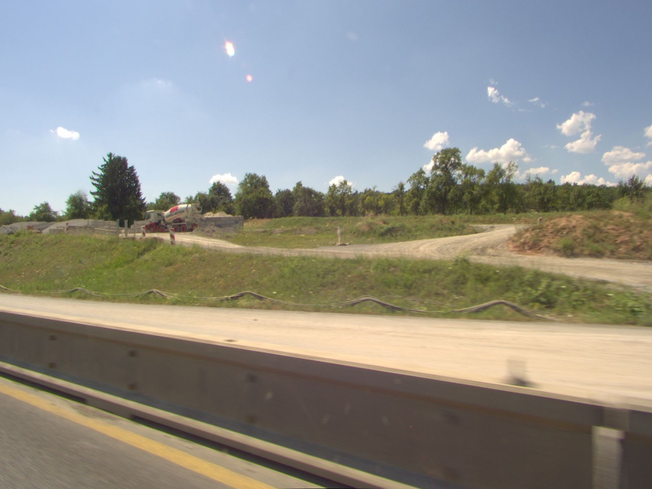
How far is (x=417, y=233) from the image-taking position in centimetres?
3237

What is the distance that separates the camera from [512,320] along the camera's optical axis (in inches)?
389

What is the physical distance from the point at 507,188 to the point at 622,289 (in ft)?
204

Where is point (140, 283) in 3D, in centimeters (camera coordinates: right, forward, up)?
(-904, 1955, -184)

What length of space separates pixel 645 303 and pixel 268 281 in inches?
495

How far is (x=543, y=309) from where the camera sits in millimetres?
11929

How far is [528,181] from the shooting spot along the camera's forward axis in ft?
220

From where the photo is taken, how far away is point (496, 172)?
6848cm

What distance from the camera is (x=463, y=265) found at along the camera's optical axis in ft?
48.0

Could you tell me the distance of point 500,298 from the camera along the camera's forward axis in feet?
42.0

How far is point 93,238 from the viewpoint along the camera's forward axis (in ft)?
101

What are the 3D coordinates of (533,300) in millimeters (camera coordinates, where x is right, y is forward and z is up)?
(6359, 12187, -1648)

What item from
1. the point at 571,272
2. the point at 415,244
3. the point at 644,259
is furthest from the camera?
the point at 415,244

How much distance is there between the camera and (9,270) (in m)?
27.7

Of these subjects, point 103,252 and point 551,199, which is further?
point 551,199

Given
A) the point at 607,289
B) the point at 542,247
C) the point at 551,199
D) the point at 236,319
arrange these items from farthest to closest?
the point at 551,199, the point at 542,247, the point at 607,289, the point at 236,319

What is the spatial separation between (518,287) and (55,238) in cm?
3499

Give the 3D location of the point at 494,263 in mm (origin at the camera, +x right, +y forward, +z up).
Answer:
(7138, 16908, -758)

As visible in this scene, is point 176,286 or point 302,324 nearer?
point 302,324

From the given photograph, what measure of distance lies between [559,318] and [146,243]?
78.9 feet

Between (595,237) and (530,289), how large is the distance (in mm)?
8616

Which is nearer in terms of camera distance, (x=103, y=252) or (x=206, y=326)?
(x=206, y=326)

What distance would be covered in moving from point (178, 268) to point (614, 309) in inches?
744
